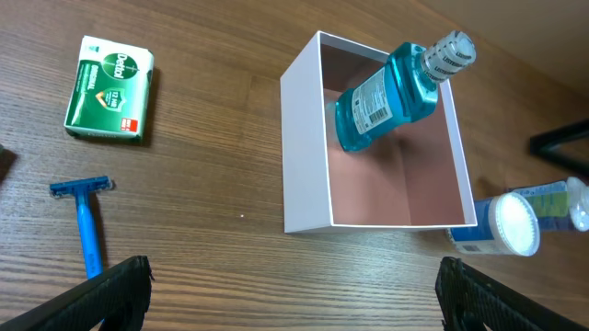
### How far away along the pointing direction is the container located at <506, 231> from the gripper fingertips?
8.7 inches

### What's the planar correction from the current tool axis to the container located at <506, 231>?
10.3 inches to the right and 6.3 inches down

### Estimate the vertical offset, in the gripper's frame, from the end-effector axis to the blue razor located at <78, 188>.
1.9 inches down

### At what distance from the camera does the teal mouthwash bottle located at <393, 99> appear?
11.7 inches

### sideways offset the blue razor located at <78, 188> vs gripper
6.8 inches to the left

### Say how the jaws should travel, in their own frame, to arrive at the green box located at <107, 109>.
6.2 inches to the left, 0.2 inches up and 6.8 inches forward

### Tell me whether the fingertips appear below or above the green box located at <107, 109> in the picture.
below

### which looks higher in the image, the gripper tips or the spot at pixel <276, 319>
the gripper tips

